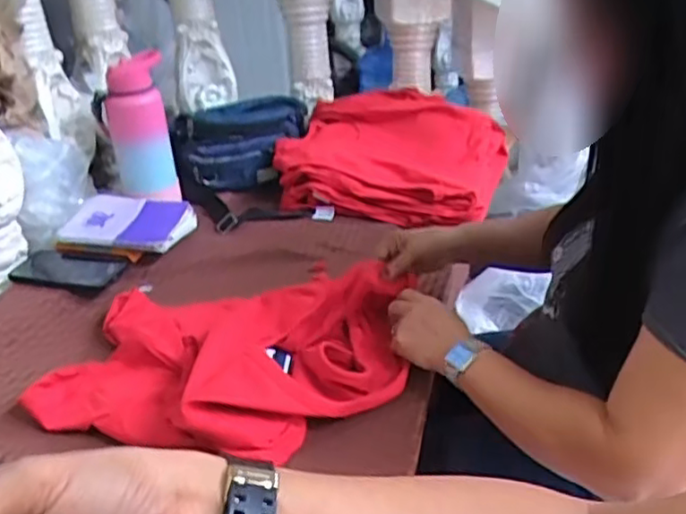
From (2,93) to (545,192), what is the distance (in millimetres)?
945

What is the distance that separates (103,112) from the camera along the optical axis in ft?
3.544

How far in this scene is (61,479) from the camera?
0.267 metres

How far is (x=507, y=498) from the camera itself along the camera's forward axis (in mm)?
356

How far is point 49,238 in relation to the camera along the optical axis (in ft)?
3.504

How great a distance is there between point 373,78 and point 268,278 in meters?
1.902

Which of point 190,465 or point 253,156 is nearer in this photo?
point 190,465

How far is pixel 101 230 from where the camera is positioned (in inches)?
39.97

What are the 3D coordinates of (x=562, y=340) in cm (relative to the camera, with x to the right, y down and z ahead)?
(23.3, 8.9, 71.1)

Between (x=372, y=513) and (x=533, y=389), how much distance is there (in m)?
0.356

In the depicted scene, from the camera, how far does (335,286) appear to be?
847 millimetres

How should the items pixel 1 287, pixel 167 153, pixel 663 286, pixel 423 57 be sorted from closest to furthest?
pixel 663 286
pixel 1 287
pixel 167 153
pixel 423 57

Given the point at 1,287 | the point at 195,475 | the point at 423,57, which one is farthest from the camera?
the point at 423,57

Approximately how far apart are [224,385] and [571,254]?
39.6 centimetres

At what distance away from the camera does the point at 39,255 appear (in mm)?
1073

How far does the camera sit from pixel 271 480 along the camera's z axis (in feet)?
1.044

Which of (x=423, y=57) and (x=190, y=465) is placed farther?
(x=423, y=57)

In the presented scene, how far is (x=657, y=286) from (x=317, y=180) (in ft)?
2.205

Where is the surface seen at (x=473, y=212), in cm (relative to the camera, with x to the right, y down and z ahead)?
(21.0, -7.1, 107.7)

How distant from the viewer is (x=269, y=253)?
1043 millimetres

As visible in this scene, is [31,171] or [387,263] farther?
[31,171]

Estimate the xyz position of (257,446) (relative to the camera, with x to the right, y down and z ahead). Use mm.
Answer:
(-83, 184, 651)

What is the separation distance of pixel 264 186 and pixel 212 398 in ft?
2.069
